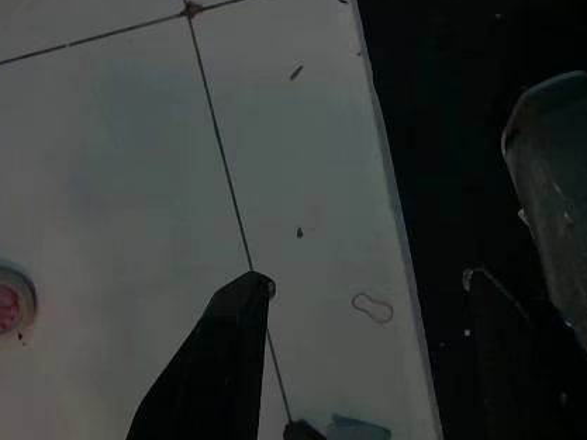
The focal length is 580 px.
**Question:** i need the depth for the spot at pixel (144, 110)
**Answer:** Roughly 65.4 cm from the viewpoint.

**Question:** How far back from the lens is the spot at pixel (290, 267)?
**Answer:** About 67.8 cm from the camera.

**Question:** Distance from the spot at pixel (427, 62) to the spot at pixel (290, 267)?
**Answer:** Somewhere around 27.6 cm.

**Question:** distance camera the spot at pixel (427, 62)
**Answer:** It's 57.3 cm away.

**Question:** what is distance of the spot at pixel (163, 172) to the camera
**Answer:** It's 67.3 cm away.

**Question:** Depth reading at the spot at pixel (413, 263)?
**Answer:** Depth: 64.4 cm.

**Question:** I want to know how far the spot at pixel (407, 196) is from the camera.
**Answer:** I'd say 62.0 cm.

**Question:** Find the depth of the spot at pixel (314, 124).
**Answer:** Depth: 61.9 cm.

